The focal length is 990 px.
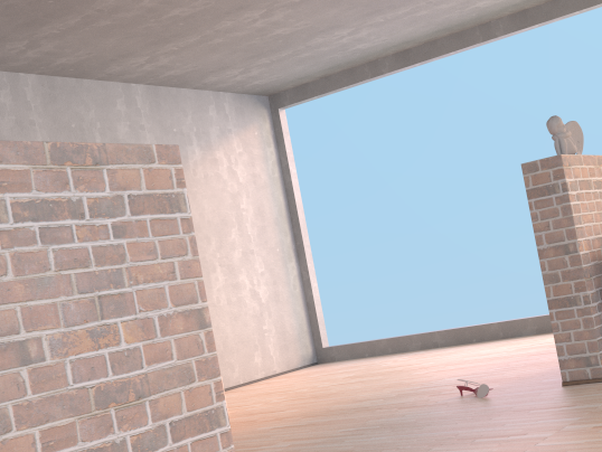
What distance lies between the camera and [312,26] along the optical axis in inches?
275

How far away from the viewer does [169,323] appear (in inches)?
90.4

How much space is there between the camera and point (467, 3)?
281 inches

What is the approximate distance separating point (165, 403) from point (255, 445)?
7.76ft

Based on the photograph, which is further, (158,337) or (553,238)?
(553,238)

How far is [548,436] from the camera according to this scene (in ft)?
11.1

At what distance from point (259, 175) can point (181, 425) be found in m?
6.55

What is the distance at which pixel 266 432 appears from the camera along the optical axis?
193 inches

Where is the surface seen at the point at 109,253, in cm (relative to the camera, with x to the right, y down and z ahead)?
(-42, 6, 219)

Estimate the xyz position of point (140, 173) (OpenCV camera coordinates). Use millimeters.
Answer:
(-371, -120, 2315)

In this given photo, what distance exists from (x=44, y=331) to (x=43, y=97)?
522cm

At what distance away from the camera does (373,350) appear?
8.56 metres

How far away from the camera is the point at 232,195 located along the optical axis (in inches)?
331

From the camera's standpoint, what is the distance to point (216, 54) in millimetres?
7276

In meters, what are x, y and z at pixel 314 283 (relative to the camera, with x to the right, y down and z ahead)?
(0.13, 0.52, 8.96)

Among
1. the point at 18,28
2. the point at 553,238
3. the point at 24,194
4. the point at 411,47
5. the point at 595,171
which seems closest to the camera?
the point at 24,194

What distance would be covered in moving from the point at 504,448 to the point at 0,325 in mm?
1990

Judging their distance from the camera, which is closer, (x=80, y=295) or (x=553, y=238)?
(x=80, y=295)

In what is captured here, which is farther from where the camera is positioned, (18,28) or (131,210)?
(18,28)

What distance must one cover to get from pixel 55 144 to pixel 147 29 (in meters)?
4.40

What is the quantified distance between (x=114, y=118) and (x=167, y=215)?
17.3ft

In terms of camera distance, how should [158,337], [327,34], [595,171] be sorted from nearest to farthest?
[158,337]
[595,171]
[327,34]

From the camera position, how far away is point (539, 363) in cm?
569
